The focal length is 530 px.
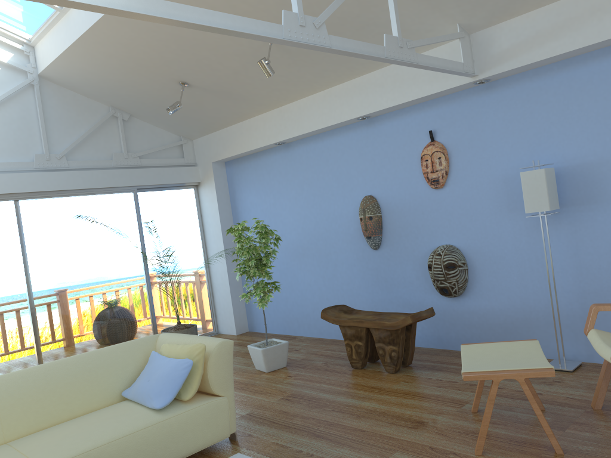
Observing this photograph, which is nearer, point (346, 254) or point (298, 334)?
point (346, 254)

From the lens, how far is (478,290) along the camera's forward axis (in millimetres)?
4448

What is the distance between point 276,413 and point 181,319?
10.5ft

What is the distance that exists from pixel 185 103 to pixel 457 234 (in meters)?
3.27

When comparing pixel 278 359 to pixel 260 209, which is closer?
pixel 278 359

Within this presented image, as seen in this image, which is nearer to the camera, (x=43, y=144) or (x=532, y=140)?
(x=532, y=140)

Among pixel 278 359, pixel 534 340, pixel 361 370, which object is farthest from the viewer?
pixel 278 359

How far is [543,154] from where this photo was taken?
3944 mm

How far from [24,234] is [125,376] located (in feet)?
8.98

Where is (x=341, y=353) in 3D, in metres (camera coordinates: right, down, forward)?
(0.35, 1.20, 5.09)

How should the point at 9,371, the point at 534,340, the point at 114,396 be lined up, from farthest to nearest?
the point at 9,371
the point at 114,396
the point at 534,340

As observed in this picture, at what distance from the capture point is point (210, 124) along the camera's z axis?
20.7ft

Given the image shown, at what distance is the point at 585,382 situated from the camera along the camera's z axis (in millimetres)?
3506

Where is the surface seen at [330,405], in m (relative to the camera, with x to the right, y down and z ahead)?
(0.18, 1.25, 3.74)

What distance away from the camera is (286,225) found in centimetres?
608

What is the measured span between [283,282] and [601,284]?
3425mm

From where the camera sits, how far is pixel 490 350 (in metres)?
3.13

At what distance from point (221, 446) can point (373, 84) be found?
322cm

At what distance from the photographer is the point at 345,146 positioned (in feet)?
17.4

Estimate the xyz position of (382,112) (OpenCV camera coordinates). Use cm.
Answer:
(70, -107, 483)

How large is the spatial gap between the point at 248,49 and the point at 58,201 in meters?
2.72

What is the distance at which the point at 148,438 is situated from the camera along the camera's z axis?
9.41 feet

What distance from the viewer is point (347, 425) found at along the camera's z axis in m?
3.35
